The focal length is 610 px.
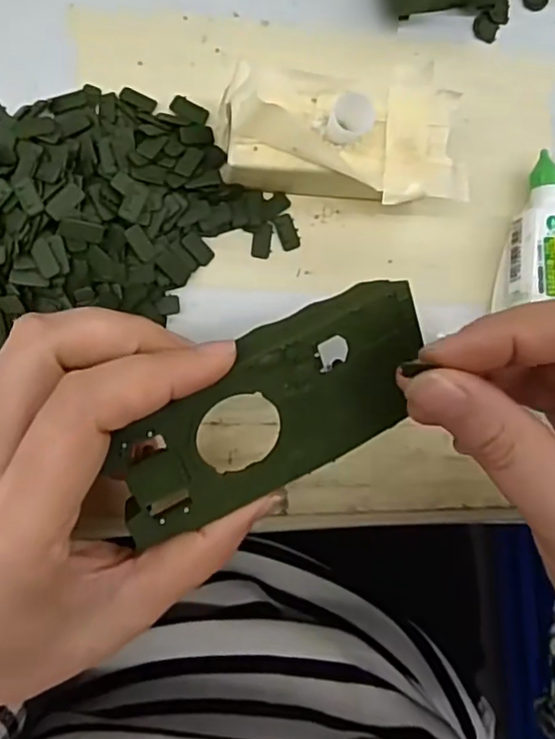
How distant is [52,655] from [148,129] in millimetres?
171

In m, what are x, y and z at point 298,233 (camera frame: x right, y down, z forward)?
(0.008, -0.054, 0.235)

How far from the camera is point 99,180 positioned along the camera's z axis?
208 mm

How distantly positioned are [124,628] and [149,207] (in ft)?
0.45

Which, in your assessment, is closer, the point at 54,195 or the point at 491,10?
the point at 54,195

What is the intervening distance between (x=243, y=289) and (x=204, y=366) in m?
0.08

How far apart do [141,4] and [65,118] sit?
0.06 metres

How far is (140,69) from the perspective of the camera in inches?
8.75

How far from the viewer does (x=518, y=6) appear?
0.25 m

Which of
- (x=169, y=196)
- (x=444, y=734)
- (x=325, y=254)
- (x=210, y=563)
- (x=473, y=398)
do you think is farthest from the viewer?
(x=444, y=734)

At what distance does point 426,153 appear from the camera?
209 mm

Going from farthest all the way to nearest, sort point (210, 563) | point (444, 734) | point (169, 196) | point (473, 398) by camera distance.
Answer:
point (444, 734) > point (169, 196) > point (210, 563) > point (473, 398)

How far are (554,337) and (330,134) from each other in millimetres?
100

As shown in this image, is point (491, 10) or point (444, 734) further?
point (444, 734)

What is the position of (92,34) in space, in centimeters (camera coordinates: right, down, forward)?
(-7.2, -13.0, 21.8)

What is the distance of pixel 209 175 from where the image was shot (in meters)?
0.22

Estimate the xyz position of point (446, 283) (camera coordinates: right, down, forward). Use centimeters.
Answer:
(6.8, -3.5, 24.5)

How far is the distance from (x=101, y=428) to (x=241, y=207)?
114 mm

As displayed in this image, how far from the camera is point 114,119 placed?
8.51 inches

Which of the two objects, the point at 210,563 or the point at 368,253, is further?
the point at 368,253

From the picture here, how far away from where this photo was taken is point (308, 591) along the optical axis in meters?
0.37

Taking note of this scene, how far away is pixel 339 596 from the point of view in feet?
1.22

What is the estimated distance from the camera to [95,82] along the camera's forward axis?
0.22m
